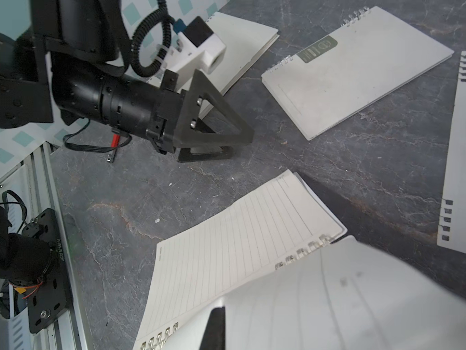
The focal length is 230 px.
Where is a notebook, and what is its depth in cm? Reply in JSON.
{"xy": [322, 83], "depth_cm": 36.1}
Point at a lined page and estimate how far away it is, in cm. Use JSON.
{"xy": [233, 247], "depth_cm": 29.7}
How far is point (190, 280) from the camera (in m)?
0.30
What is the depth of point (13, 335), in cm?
36.0
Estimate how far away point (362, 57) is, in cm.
36.1
